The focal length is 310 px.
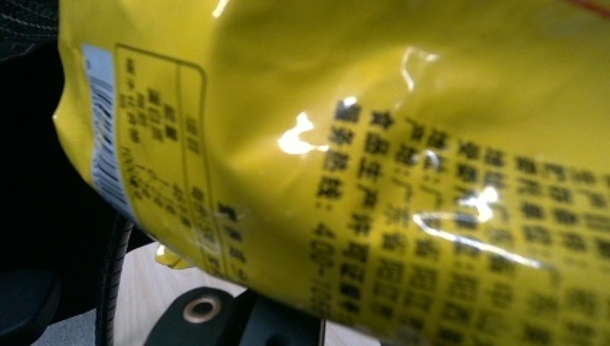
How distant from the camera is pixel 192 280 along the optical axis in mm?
295

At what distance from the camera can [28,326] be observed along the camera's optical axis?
0.745ft

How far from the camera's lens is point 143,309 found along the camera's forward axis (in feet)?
0.877

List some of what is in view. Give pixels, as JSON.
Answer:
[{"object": "bag", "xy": [374, 144]}]

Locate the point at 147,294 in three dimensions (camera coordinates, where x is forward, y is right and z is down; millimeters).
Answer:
(283, -143, 111)

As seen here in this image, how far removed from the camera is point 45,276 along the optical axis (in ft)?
0.869

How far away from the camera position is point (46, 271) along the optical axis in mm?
270

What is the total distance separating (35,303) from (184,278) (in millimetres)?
110

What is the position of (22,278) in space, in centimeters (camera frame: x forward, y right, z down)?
(26.0, -23.6, 8.9)

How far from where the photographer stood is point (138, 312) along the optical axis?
0.264m

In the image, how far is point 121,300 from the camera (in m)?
0.281

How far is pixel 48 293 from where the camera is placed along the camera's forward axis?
25.1 cm
